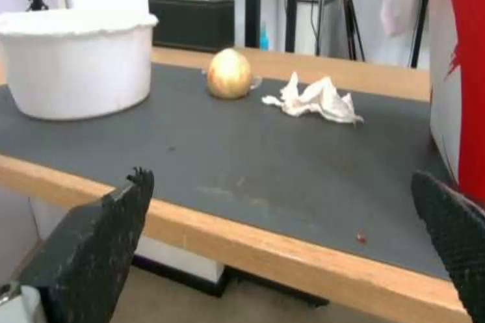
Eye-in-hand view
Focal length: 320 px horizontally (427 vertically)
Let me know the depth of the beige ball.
52 cm from the camera.

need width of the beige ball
Close to 8 cm.

